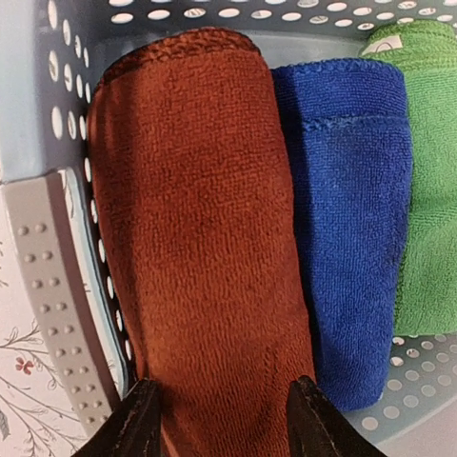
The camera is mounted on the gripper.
1. tcp to the green towel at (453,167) along the approach axis, how far
(in centimeters) Number only.
6.4
2. I'm the arm. In my wrist camera, how far is the green towel above or below where I'm pointing? (in centimeters)
5.9 up
3. How far sideways must you move the gripper to be aligned with the green towel? (in centimeters)
11.2 right
